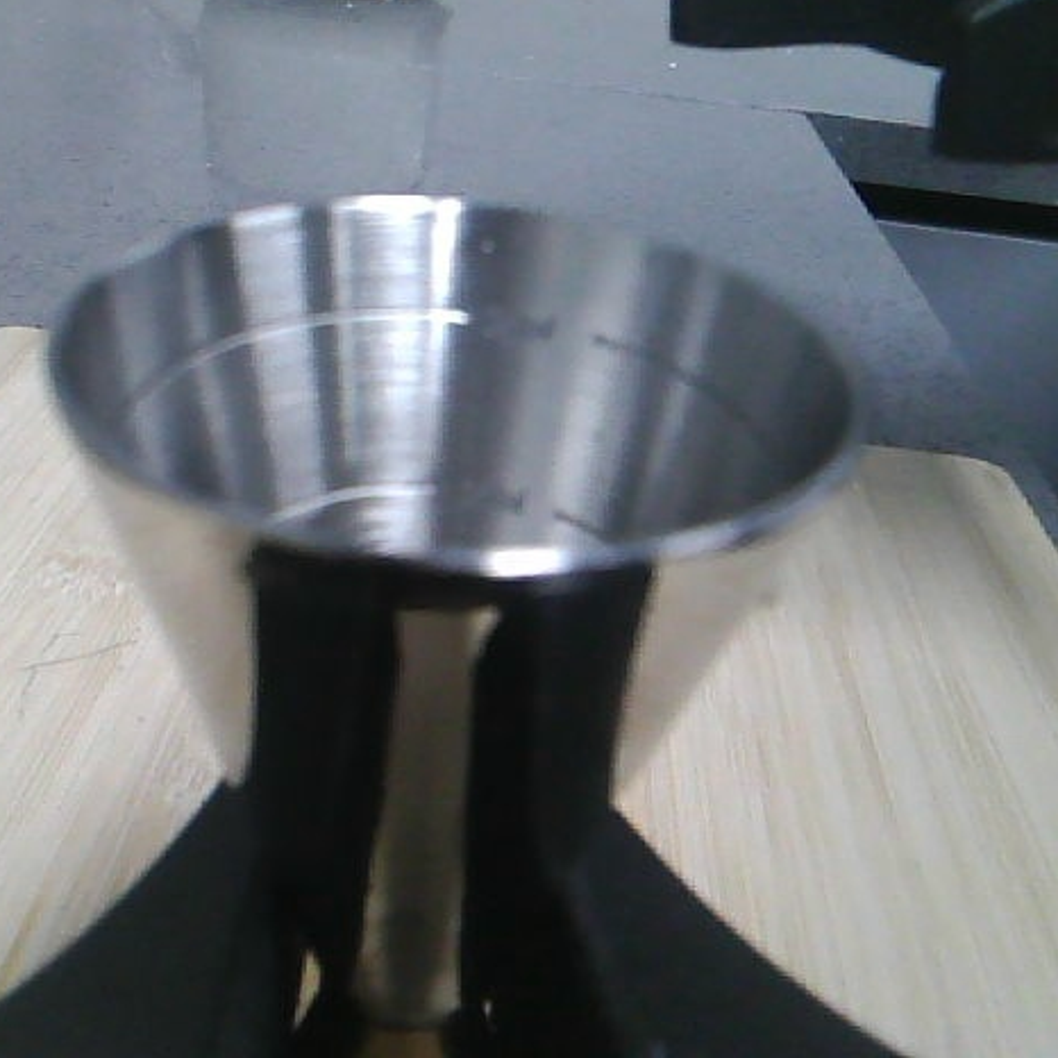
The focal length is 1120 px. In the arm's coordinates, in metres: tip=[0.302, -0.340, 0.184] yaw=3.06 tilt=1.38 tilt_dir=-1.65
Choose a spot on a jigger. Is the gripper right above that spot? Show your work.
Jigger: at (455, 477)
Going straight down, the gripper lands at: (404, 785)
Offset right in the picture ≈ 0.003 m
Offset up in the picture ≈ -0.008 m (as if seen from straight overhead; perspective puts the point's pixel above the landing spot)
Picture right, in the arm's axes = (cos(yaw), sin(yaw)) = (cos(3.06), sin(3.06)) = (-0.997, 0.082)
Picture up, in the arm's axes = (-sin(yaw), cos(yaw)) = (-0.082, -0.997)
Move = offset right · picture right + offset up · picture up = 0.003 · (-0.997, 0.082) + (-0.008) · (-0.082, -0.997) = (-0.002, 0.008) m
Target = tip + move = (0.302, -0.340) + (-0.002, 0.008) = (0.300, -0.332) m
Length of the move = √((-0.002)² + 0.008²) = 0.008 m
Lined up (within 0.02 m)? 0.008 < 0.02, so yes
